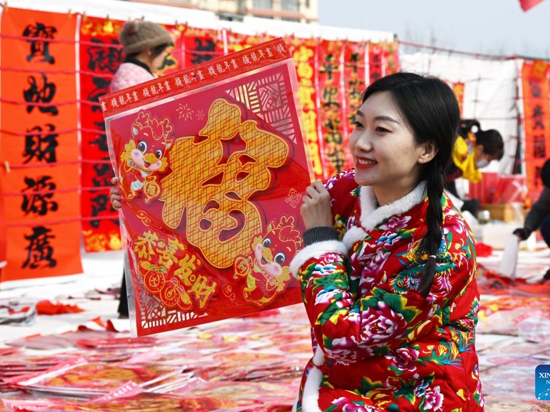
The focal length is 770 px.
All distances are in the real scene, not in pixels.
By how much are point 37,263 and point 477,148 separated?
3.68m

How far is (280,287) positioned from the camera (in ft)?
6.17

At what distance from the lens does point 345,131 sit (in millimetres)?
7854

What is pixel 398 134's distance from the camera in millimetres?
1534

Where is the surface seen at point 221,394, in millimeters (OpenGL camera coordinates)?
(-184, -654, -2660)

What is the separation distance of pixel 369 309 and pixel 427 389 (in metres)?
0.21

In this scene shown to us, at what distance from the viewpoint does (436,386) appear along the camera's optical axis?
1.52 metres

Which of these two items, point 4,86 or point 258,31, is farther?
point 258,31

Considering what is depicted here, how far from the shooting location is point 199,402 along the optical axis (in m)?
2.54

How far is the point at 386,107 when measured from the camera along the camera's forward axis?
1.54m

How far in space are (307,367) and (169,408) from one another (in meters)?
0.96

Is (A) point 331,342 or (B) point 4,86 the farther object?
(B) point 4,86

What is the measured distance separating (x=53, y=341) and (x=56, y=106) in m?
2.53

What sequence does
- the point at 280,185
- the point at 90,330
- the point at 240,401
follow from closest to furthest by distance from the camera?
the point at 280,185 → the point at 240,401 → the point at 90,330

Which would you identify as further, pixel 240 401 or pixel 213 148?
pixel 240 401

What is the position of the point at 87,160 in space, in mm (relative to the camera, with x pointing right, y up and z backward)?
(-1436, 352, -5886)

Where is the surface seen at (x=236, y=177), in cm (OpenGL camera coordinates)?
(-10, 7, -193)

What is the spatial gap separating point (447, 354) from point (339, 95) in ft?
21.3

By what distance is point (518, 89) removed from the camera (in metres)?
9.76

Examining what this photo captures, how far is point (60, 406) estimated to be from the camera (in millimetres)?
2457

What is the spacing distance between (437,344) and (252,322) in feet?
8.33

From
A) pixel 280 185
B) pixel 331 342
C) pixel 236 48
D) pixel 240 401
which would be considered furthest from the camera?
pixel 236 48

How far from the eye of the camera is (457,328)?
1.58m
